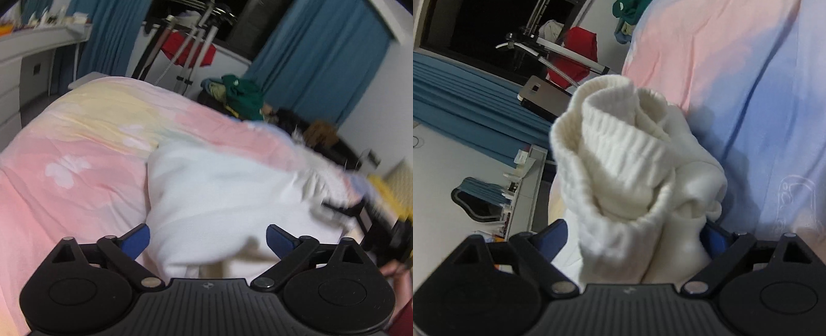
Query: Of the surface at 738,77 and the surface at 653,73, which lies nearer to the camera?
Result: The surface at 738,77
Query: What's the depth of the surface at 561,11 in this frame (inches)? Roughly is fine.
Result: About 68 inches
Query: What depth would a depth sensor at the camera report for the surface at 819,119 (inches)? Roughly is fine.
Result: About 5 inches
Query: From the camera, how far is the surface at 491,26 (inches)? Roughly is fine.
Result: About 67 inches
